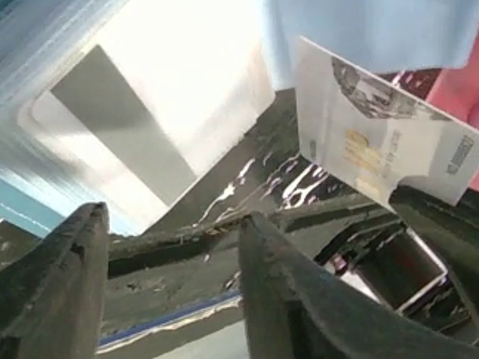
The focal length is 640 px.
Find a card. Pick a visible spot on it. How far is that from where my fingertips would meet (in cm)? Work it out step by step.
Where the fingertips would meet: at (169, 217), depth ≈ 14.9 cm
Card: at (381, 138), depth ≈ 17.8 cm
Ahead = object depth − fingertip depth = 17.8 − 14.9 = 2.9 cm
Right of the fingertips ≈ 5.8 cm
Down from the fingertips ≈ -1.8 cm
Total distance = √(ahead² + right² + down²) = √(2.9² + 5.8² + (-1.8)²) = 6.7 cm
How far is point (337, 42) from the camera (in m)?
0.178
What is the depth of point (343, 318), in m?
0.082
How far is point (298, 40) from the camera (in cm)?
17.1
